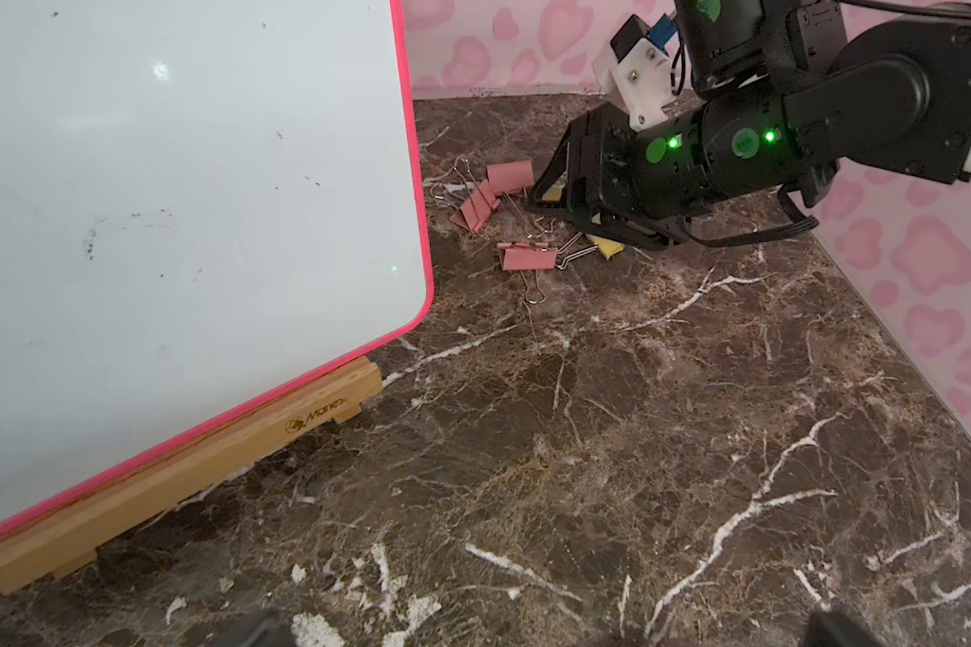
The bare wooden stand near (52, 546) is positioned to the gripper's left.
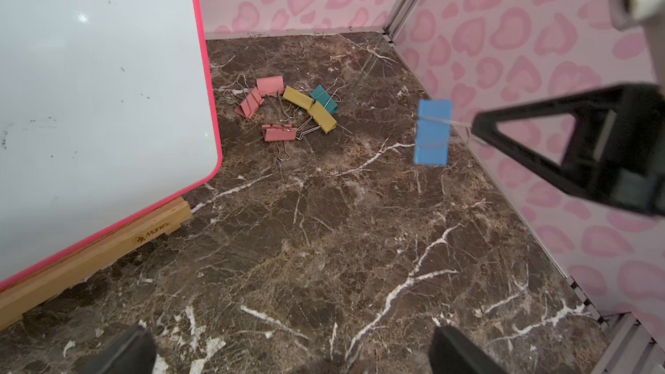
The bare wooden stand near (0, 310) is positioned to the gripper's left.
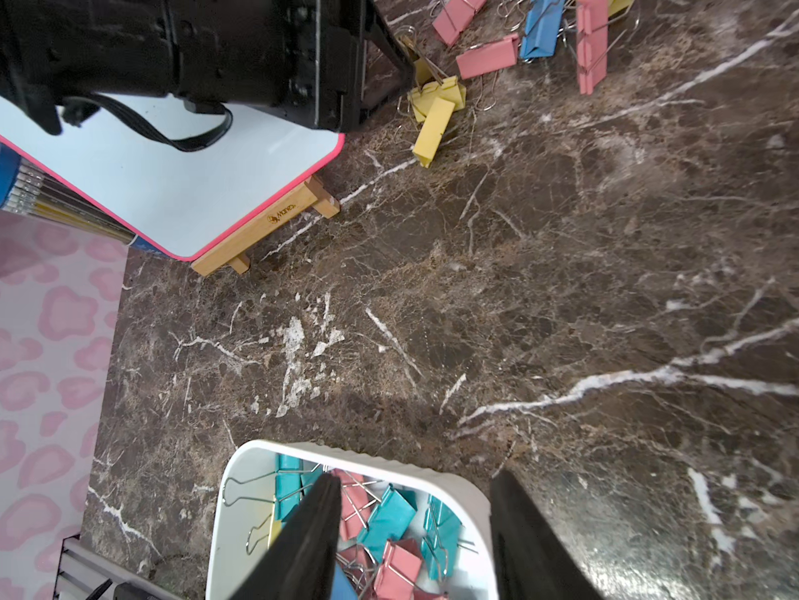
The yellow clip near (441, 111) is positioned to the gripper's right.
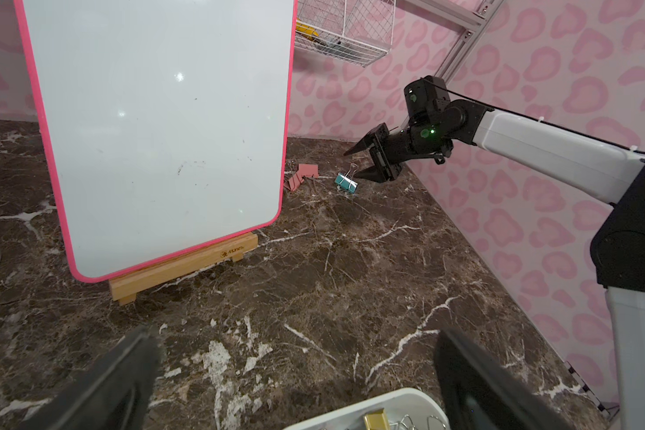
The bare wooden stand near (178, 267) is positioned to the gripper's left.
